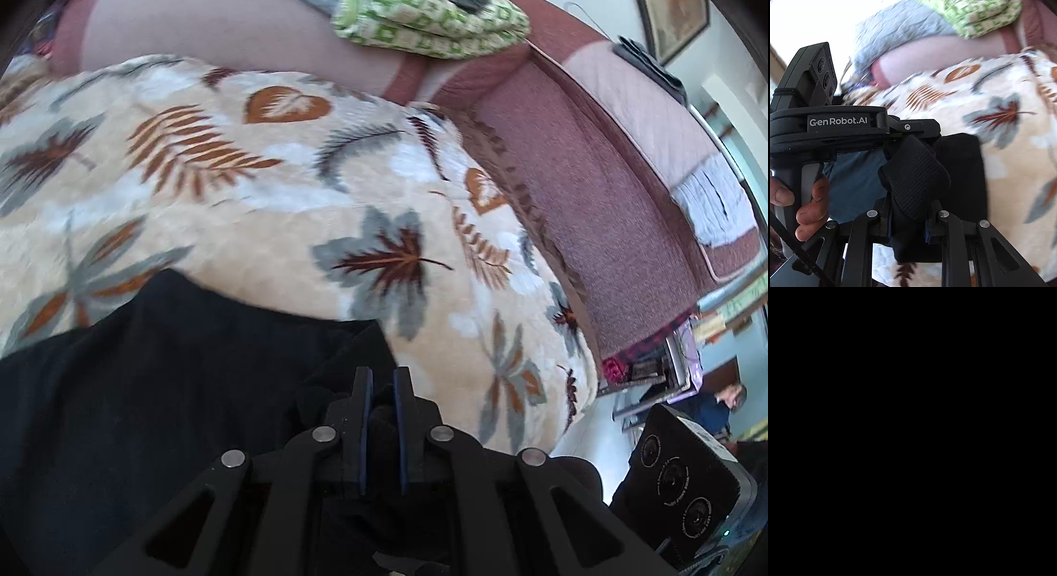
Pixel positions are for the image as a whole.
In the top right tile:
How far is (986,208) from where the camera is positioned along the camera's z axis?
0.13 m

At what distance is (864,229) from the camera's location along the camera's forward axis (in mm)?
58

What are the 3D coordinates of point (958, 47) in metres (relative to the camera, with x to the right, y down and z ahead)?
(0.202, -0.422, 0.458)

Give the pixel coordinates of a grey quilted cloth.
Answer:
[898, 33]

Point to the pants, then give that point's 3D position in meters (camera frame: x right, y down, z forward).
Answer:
(919, 176), at (0.004, 0.023, 0.092)

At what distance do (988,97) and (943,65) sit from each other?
0.38 metres

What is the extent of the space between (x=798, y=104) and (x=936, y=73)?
1.645 ft

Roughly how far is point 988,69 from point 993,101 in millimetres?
186

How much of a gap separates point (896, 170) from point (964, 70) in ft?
1.45

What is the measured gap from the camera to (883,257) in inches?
5.68

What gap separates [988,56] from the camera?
0.41m

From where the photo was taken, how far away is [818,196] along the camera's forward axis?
90 millimetres

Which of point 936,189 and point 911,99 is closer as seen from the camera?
point 936,189

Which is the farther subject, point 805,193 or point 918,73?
point 918,73

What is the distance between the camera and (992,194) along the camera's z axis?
0.466ft

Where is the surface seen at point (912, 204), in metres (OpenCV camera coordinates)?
(0.000, 0.040, 0.082)

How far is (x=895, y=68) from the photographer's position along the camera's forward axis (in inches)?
24.04

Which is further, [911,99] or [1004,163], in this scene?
[911,99]

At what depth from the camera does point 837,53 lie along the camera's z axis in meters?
0.82
